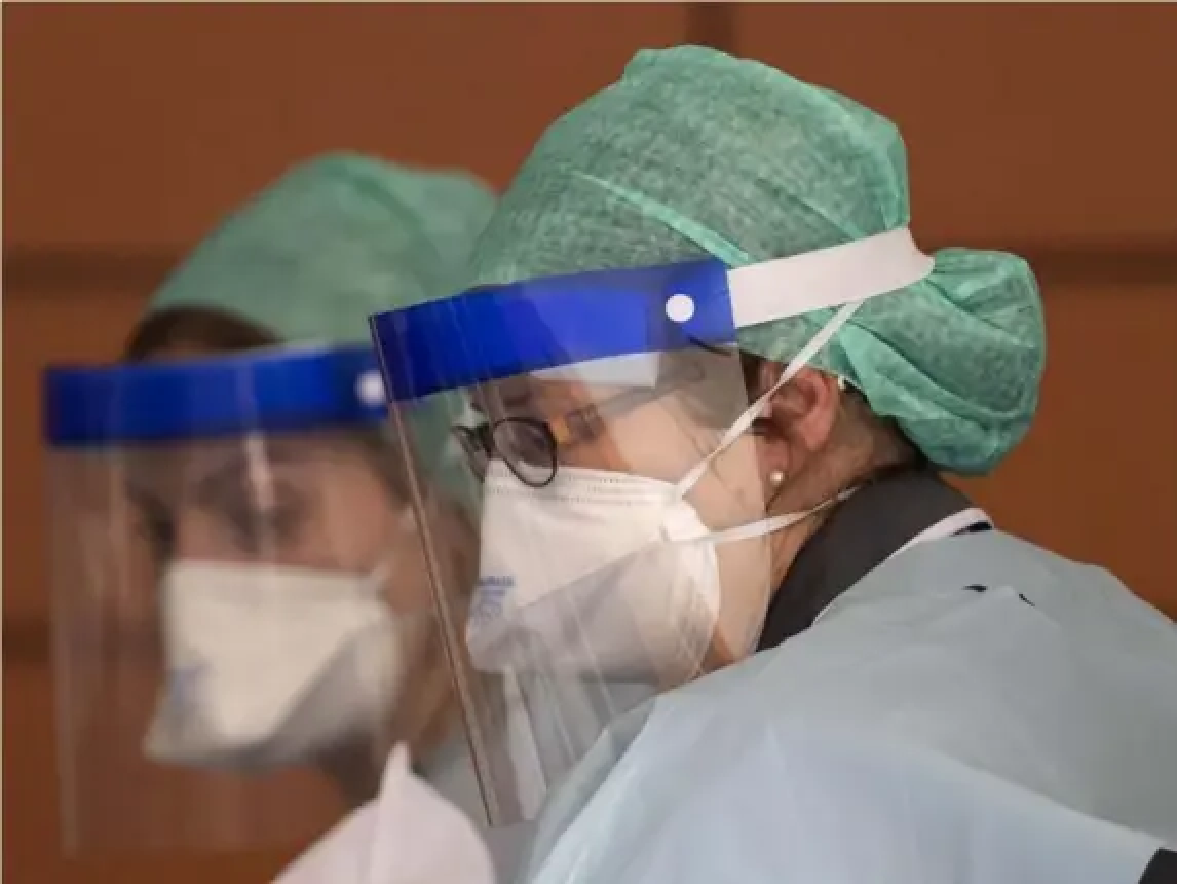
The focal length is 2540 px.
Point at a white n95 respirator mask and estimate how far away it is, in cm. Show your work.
Location: (611, 564)
Edge pixels: (471, 650), (857, 305)
Apparent size = sqrt((857 - 471)**2 + (650 - 305)**2) = 518 px
Real size ~ 21.9 cm
Distance from the camera = focal length * real size / apparent size = 2540 * 21.9 / 518 = 107.4 cm
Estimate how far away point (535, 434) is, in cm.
107.8
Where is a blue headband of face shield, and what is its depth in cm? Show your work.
Location: (629, 315)
Edge pixels: (383, 356), (933, 262)
Apparent size = sqrt((933 - 383)**2 + (356 - 262)**2) = 558 px
Real size ~ 23.2 cm
Distance from the camera = focal length * real size / apparent size = 2540 * 23.2 / 558 = 105.6 cm
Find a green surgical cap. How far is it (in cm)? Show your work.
Location: (779, 204)
Edge pixels: (561, 118), (1038, 377)
Apparent size = sqrt((1038 - 561)**2 + (377 - 118)**2) = 543 px
Real size ~ 23.2 cm
Distance from the camera = focal length * real size / apparent size = 2540 * 23.2 / 543 = 108.5 cm
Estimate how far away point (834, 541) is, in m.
1.056
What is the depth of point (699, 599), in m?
1.064
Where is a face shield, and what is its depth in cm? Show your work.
Location: (611, 484)
Edge pixels: (487, 808), (701, 262)
Apparent size = sqrt((701 - 487)**2 + (808 - 262)**2) = 586 px
Real size ~ 24.7 cm
Distance from the camera = focal length * real size / apparent size = 2540 * 24.7 / 586 = 107.1 cm
